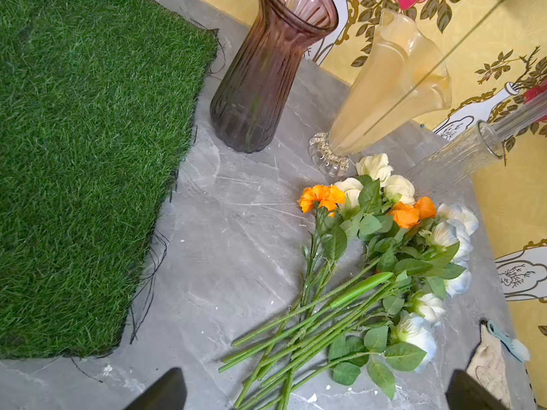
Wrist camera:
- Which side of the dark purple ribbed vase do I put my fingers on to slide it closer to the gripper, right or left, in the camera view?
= left
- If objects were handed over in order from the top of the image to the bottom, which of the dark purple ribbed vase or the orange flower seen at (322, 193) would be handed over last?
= the orange flower
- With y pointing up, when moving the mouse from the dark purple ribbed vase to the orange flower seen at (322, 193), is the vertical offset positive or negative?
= negative
